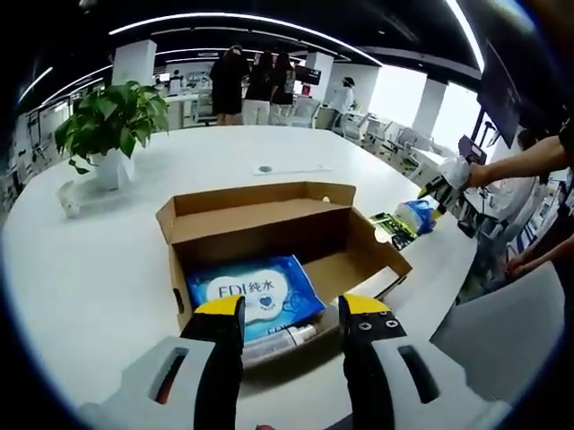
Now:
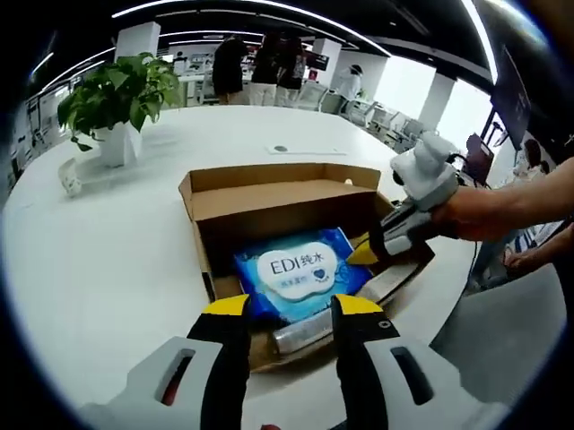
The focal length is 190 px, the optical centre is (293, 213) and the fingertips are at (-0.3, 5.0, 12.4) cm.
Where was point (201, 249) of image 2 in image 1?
[174, 270]
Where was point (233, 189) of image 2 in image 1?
[215, 212]
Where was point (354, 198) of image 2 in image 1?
[329, 215]
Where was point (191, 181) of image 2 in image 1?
[175, 205]
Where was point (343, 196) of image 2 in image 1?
[318, 214]
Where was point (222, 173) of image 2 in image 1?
[205, 197]
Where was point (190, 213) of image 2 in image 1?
[167, 237]
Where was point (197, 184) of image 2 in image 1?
[181, 209]
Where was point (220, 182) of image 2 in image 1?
[202, 205]
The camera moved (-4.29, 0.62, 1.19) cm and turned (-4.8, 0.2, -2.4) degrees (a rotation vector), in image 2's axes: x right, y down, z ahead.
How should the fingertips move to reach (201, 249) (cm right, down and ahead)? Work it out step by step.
In image 1: (174, 270)
Lens distortion: too large to triangulate
Depth ≈ 15.8 cm
Right of the camera ≈ -8.5 cm
Down from the camera ≈ 3.3 cm
From the fingertips = (right, down, depth) - fingertips = (-8.5, 3.3, 15.8) - (-0.3, 5.0, 12.4) = (-8.2, -1.7, 3.4) cm
Between the fingers? no
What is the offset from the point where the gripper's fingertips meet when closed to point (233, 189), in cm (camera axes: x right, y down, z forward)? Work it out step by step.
In image 1: (215, 212)
Lens distortion: too large to triangulate
Depth ≈ 31.9 cm
Right of the camera ≈ -10.5 cm
Down from the camera ≈ -4.3 cm
From the fingertips = (right, down, depth) - fingertips = (-10.5, -4.3, 31.9) - (-0.3, 5.0, 12.4) = (-10.2, -9.3, 19.5) cm
Between the fingers? no
